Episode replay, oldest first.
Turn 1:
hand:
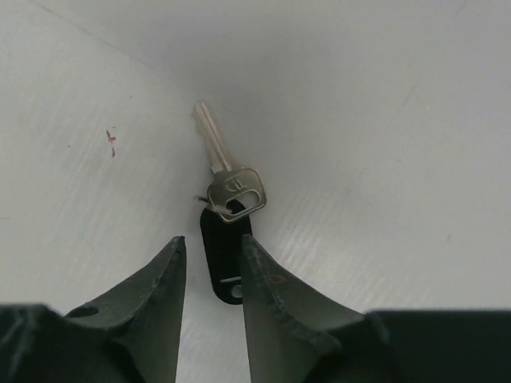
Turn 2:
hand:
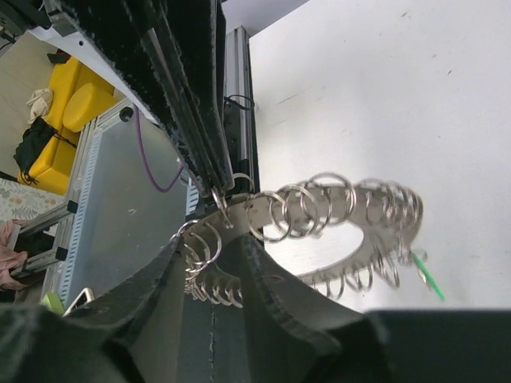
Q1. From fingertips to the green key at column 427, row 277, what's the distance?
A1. 296mm

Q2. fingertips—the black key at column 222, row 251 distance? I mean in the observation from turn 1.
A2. 8mm

